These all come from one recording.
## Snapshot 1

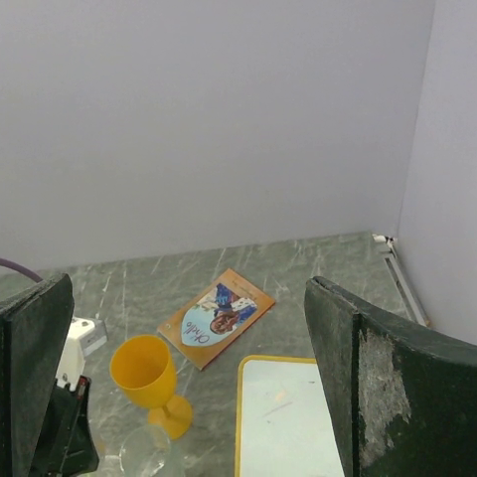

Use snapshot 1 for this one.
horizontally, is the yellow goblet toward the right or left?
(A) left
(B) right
A
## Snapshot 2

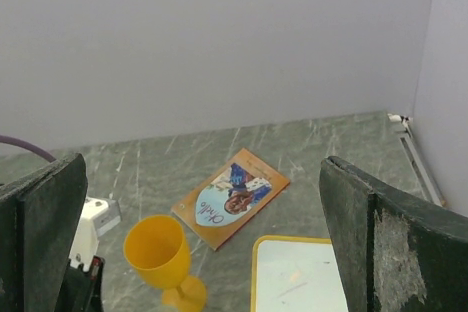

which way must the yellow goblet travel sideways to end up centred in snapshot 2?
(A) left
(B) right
B
